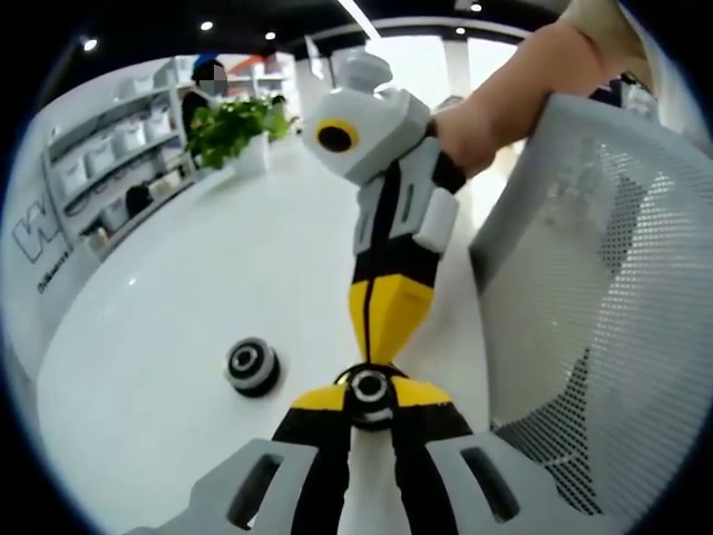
Is the spot at pixel <465, 294> or is the spot at pixel <377, 344> the farther one from the camera?
Answer:
spot at pixel <465, 294>
How far is the spot at pixel <545, 280> from me, looking through this camera? [m] Number only.
Answer:
0.156
Find the distance between the spot at pixel <462, 230> and the camera. [m] Number only.
Answer:
0.264
depth of the spot at pixel <285, 290>
[m] Number only.
Answer:
0.225
how far between the spot at pixel <465, 294> and the spot at pixel <534, 224>
[m] Number only.
Answer:
0.093
Estimate the distance between the camera and the spot at pixel <459, 255>. [m] Number only.
Answer:
0.230
The spot at pixel <534, 224> is how far from the camera? [m] Number only.
Answer:
0.171
What distance is there between the spot at pixel <462, 230> and the spot at pixel <285, 290>? [m] Number only.
Answer:
0.210
